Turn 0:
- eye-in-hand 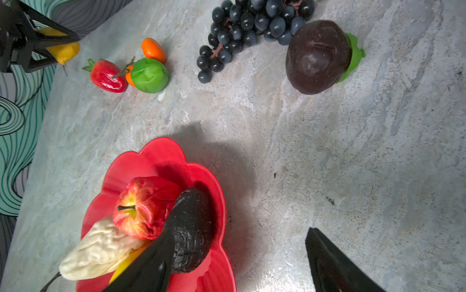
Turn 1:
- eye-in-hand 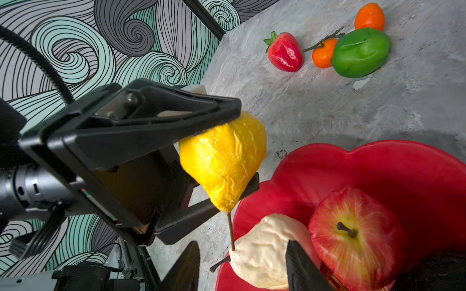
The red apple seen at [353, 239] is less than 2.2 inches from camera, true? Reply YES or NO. NO.
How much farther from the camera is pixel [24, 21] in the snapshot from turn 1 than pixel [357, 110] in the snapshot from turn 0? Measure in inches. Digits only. 12.1
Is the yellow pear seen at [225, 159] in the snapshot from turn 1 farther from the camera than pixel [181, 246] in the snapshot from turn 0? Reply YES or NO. NO.
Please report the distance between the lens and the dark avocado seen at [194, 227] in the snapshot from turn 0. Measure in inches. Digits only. 6.4
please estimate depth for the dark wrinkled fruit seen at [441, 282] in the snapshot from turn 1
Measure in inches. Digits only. 3.9
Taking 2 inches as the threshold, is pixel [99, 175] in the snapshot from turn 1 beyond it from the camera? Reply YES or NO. YES.
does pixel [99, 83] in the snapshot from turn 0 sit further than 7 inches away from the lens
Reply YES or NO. YES.
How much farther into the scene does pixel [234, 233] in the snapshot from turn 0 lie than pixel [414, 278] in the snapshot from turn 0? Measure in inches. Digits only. 2.6
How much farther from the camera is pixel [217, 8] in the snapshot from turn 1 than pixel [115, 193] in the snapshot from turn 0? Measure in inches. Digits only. 17.3
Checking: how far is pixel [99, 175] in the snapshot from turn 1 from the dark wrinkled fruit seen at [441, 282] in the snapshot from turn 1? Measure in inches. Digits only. 7.7
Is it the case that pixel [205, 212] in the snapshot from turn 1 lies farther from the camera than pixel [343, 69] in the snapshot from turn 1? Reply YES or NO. NO.
